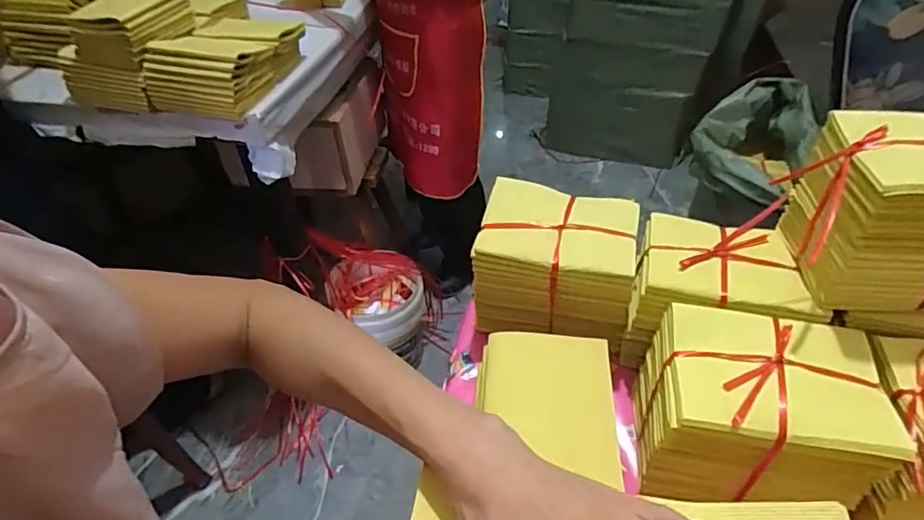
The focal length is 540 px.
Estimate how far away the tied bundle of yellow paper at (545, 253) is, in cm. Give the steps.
Edges: (472, 250), (634, 280)
Actual size ≈ 18.6 cm
Size in pixels = sqrt((634 - 472)^2 + (280 - 250)^2) = 165 px
Distance = focal length * actual size / size in pixels = 540 * 18.6 / 165 = 60.9 cm
